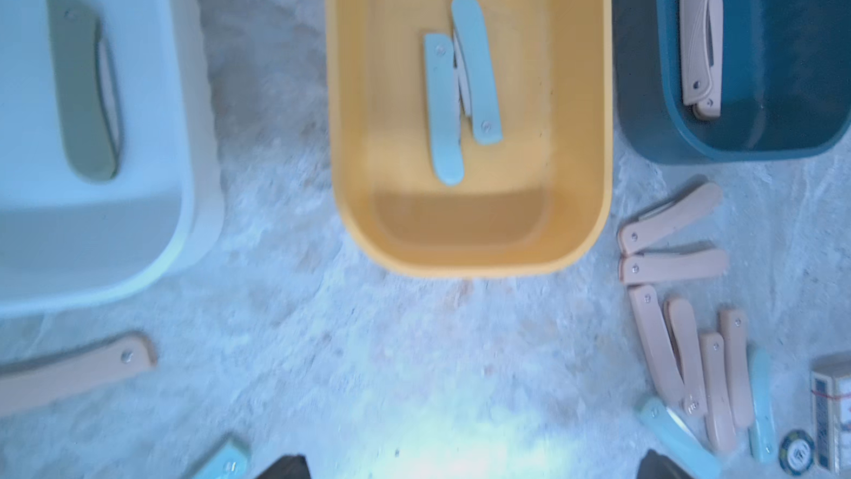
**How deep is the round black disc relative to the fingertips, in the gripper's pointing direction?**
15.8 cm

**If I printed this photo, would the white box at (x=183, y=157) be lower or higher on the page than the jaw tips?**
higher

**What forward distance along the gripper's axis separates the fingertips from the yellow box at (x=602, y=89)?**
17.8 cm

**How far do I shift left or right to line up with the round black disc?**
right by 29.2 cm

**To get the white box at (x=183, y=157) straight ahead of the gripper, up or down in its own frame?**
up

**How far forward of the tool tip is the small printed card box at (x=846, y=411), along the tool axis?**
17.0 cm

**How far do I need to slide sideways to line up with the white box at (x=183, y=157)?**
left by 13.6 cm

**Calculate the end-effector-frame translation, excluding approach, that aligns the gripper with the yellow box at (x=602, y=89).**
right by 7.6 cm; up by 7.5 cm

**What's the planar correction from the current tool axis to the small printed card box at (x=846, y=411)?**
right by 33.1 cm; down by 17.0 cm

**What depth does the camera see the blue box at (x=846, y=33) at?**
26.2 cm

